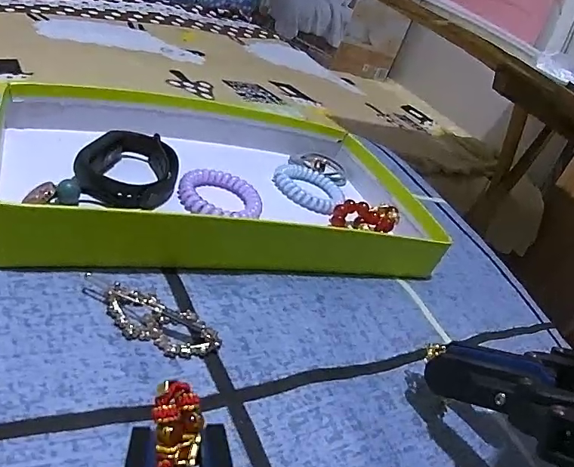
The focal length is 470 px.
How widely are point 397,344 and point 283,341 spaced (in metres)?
0.071

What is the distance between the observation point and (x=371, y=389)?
203mm

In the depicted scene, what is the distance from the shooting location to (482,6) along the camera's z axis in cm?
129.1

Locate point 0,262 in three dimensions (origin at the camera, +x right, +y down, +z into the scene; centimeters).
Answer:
(-11.9, 0.9, 16.9)

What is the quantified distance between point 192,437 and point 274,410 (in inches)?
2.62

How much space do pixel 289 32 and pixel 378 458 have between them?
1.433 meters

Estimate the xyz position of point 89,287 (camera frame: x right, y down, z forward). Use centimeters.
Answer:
(-8.3, 2.2, 18.4)

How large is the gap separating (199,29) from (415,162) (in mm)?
733

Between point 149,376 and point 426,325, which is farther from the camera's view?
point 426,325

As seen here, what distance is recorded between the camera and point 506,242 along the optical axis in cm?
113.7

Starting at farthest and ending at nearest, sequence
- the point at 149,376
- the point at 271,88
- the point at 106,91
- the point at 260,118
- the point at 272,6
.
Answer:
the point at 272,6 → the point at 271,88 → the point at 260,118 → the point at 106,91 → the point at 149,376

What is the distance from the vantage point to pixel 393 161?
50.7cm

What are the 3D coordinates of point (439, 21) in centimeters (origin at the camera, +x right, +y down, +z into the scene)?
(22.1, -29.4, 57.2)

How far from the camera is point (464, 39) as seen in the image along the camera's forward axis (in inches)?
21.98

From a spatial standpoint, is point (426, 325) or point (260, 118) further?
point (260, 118)

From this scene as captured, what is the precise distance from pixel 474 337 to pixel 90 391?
0.789 ft

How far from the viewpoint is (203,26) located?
4.022ft

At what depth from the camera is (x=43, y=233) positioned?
17.1 cm

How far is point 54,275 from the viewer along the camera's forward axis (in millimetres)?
180

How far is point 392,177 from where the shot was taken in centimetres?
36.4

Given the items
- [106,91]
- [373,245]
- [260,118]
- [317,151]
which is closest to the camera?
[373,245]

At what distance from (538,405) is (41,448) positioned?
178 mm
